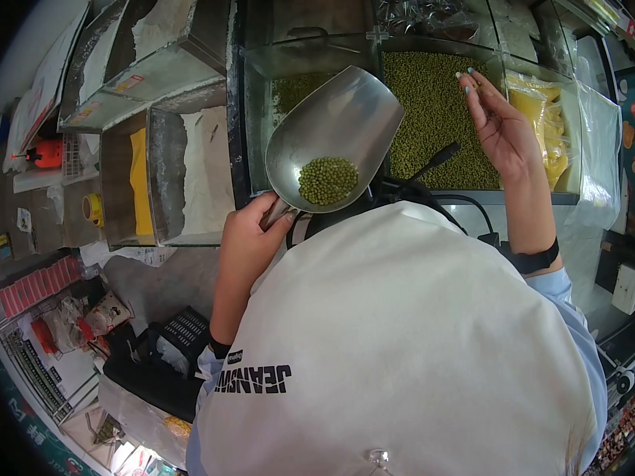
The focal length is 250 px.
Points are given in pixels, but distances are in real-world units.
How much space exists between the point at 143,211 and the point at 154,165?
1.039 feet

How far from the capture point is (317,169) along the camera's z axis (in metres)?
0.30

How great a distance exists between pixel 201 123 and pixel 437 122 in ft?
2.31

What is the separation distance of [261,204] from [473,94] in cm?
26.7

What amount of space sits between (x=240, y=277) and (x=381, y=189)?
20.1 centimetres

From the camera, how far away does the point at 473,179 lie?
0.45 m

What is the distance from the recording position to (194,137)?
696mm

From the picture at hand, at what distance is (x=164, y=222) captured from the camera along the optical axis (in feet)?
2.02

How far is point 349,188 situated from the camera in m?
0.29

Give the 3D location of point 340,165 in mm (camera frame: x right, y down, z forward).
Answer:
(28, -89, 290)

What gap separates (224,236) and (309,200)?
0.367 ft

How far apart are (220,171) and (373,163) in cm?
57.2

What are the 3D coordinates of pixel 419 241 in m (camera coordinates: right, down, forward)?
(0.073, 0.003, 0.166)

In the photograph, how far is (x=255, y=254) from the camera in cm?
25.2

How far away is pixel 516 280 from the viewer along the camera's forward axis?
0.12 m

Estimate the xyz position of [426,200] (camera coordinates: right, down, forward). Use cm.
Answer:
(13.7, -4.7, 28.4)

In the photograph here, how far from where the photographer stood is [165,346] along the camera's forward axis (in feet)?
4.24

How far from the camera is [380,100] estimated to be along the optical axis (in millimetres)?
236
